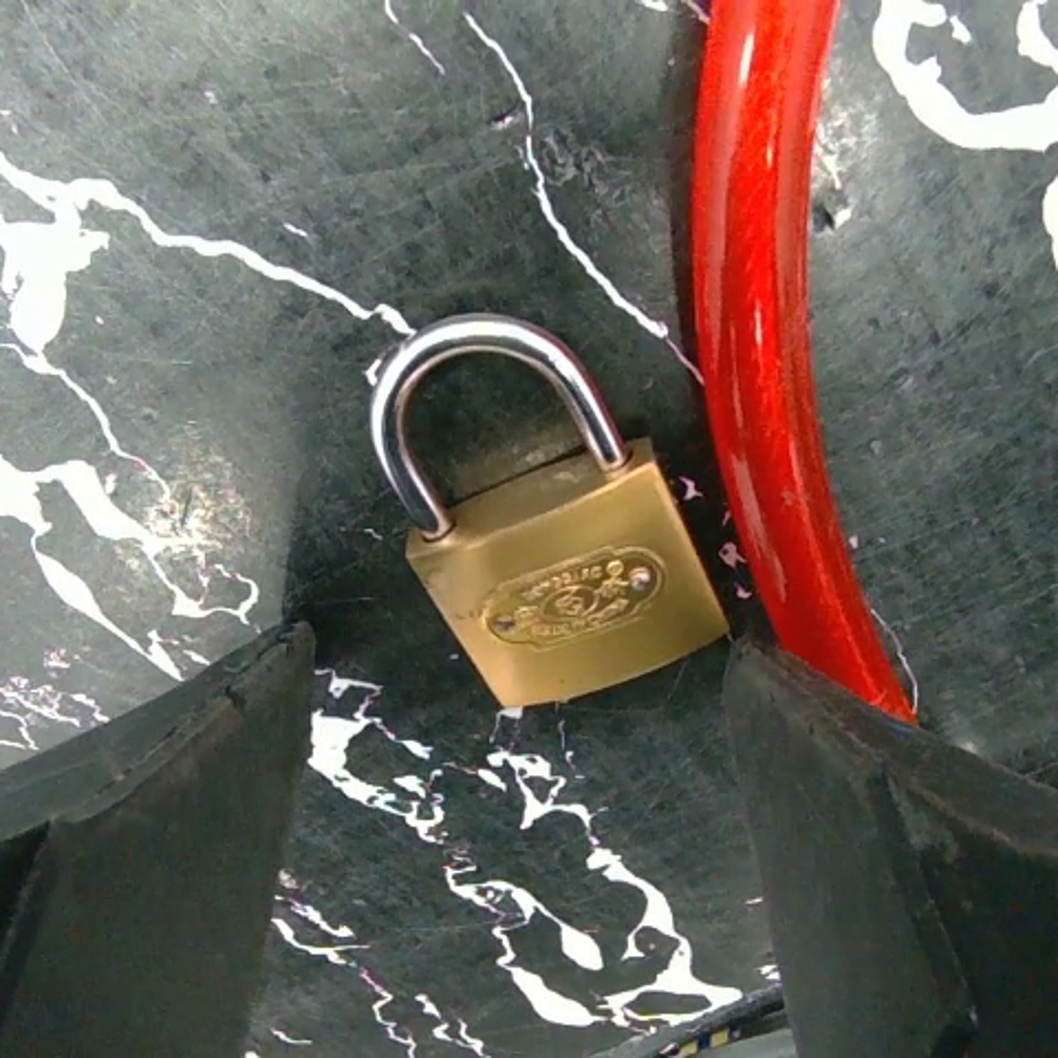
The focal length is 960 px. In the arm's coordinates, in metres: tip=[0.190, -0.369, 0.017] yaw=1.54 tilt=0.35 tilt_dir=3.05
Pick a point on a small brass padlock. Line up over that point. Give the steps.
Small brass padlock: pixel (565, 578)
Going straight down, the gripper lands at: (514, 651)
Gap right in the image: about 0.007 m
Gap up in the image: about 0.019 m
Image right, in the arm's axes = (cos(yaw), sin(yaw)) = (cos(1.54), sin(1.54)) = (0.031, 1.000)
Image up, in the arm's axes = (-sin(yaw), cos(yaw)) = (-1.000, 0.031)
Move = gap right * image right + gap up * image up = 0.007 * (0.031, 1.000) + 0.019 * (-1.000, 0.031) = (-0.019, 0.008) m
New position = tip + move = (0.190, -0.369) + (-0.019, 0.008) = (0.171, -0.361) m
Length of the move = sqrt((-0.019)^2 + 0.008^2) = 0.021 m
Lined up before the move (within 0.02 m)? 0.021 >= 0.02, so no
